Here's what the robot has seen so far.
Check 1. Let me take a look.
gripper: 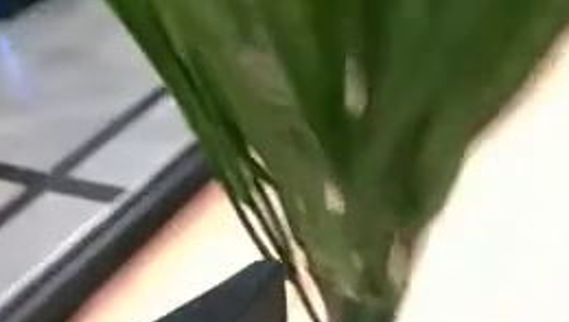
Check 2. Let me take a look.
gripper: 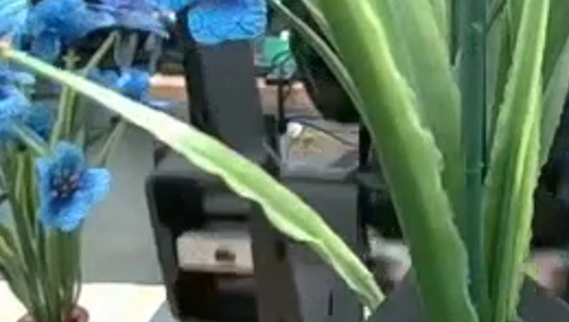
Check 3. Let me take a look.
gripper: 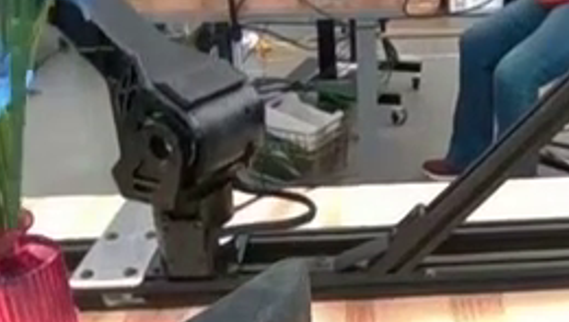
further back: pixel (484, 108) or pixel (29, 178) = pixel (29, 178)
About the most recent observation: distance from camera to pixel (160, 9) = 67.9 inches
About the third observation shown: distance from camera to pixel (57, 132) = 131.0 inches
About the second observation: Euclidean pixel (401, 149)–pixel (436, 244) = 0.4 inches
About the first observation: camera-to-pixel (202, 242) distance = 15.6 inches
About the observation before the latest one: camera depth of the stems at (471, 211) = 3.2 inches
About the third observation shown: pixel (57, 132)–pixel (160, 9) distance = 69.4 inches
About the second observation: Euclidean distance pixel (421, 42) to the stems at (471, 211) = 0.8 inches
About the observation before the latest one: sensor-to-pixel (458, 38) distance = 3.2 inches
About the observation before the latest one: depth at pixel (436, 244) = 3.0 inches
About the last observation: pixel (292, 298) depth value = 3.7 inches
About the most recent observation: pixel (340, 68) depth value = 116.0 inches
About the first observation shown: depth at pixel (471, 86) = 3.5 inches
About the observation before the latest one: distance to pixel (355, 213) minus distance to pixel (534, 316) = 4.0 inches
